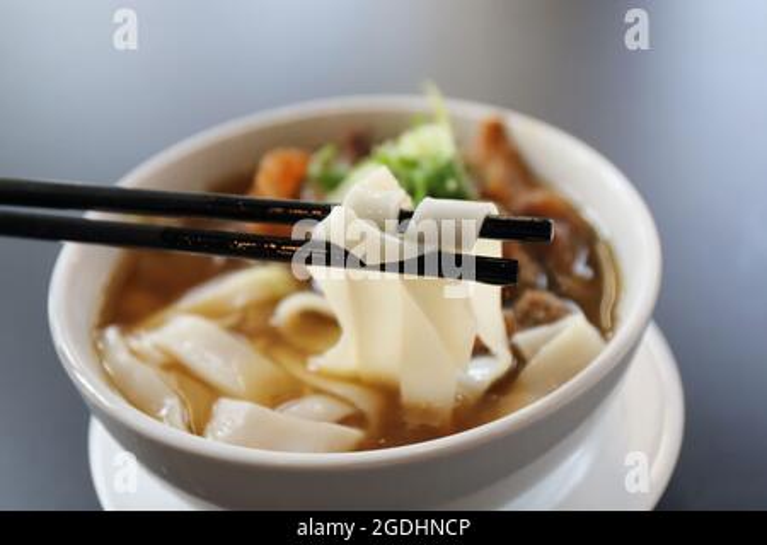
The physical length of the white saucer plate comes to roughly 6.9 inches.
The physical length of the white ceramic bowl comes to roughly 6.4 inches.
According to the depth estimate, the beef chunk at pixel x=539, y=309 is 18.4 inches from the camera.
